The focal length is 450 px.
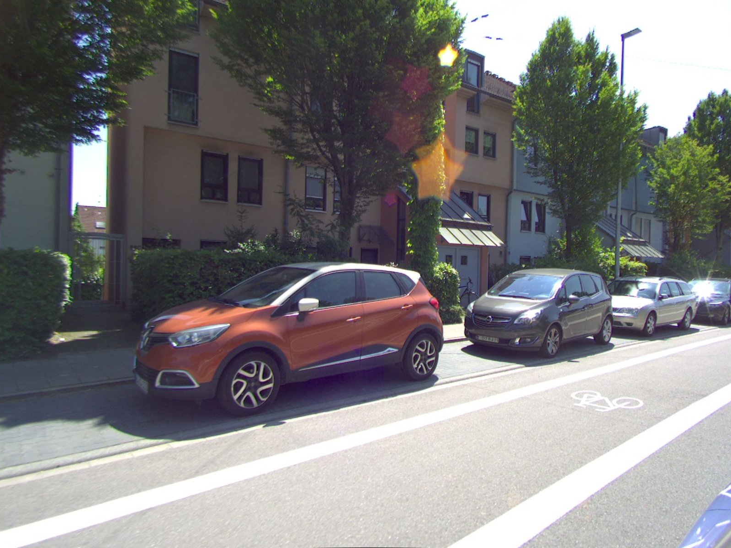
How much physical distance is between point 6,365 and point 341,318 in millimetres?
4605

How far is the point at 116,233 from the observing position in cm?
1299

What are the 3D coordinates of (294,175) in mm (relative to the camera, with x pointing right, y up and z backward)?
(-2434, 3258, -15578)

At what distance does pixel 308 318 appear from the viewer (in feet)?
16.9

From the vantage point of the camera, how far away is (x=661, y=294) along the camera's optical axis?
11933 mm

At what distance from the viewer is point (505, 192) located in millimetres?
21282

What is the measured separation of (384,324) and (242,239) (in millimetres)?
7411

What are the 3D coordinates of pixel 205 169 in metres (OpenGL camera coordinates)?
(-5.04, 3.18, -14.33)

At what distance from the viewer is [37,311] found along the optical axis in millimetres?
6588

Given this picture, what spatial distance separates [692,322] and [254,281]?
15.0 metres

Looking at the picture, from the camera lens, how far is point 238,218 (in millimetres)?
14603

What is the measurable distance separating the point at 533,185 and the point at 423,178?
490 inches

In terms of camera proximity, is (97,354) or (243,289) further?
(97,354)

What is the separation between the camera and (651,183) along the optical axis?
81.4 feet

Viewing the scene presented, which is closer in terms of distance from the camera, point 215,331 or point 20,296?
point 215,331

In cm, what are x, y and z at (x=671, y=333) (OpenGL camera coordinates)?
(811, -152, -1194)

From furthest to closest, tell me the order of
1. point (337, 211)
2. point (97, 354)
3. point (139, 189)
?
1. point (139, 189)
2. point (337, 211)
3. point (97, 354)

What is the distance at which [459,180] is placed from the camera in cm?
1969

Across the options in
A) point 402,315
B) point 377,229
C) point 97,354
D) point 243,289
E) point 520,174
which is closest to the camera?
point 243,289

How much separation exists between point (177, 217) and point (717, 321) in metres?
18.1

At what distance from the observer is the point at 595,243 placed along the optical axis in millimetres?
18064

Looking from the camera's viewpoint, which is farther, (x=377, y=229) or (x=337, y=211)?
(x=377, y=229)

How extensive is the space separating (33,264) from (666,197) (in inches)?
1115
